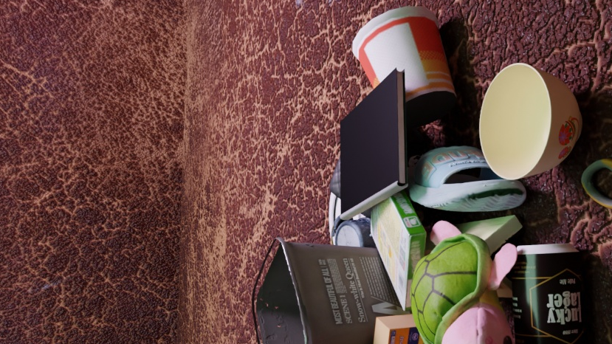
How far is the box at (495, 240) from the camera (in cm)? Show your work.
Endpoints: (462, 223), (509, 296)
Real size ≈ 11.1 cm
Apparent size = sqrt((509 - 462)^2 + (296 - 223)^2) = 87 px
Focal length ≈ 680 px
Depth = focal length * real size / apparent size = 680 * 11.1 / 87 = 86.8 cm
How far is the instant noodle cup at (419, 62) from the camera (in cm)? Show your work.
Endpoints: (389, 10), (418, 126)
Real size ≈ 16.4 cm
Apparent size = sqrt((418 - 389)^2 + (126 - 10)^2) = 120 px
Depth = focal length * real size / apparent size = 680 * 16.4 / 120 = 92.9 cm
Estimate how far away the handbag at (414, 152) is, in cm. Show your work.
Endpoints: (331, 193), (423, 131)
Real size ≈ 16.9 cm
Apparent size = sqrt((423 - 331)^2 + (193 - 131)^2) = 111 px
Depth = focal length * real size / apparent size = 680 * 16.9 / 111 = 103.5 cm
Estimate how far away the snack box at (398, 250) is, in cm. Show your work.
Endpoints: (371, 209), (410, 306)
Real size ≈ 13.9 cm
Apparent size = sqrt((410 - 371)^2 + (306 - 209)^2) = 105 px
Depth = focal length * real size / apparent size = 680 * 13.9 / 105 = 90.0 cm
